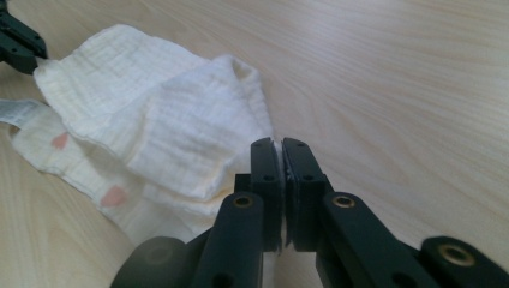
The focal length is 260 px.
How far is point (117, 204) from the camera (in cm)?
16.6
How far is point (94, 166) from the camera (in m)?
0.187
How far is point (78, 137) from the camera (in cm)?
19.8
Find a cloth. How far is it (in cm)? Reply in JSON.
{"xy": [156, 124], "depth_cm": 17.2}
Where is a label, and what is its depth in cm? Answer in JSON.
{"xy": [18, 111], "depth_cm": 24.1}
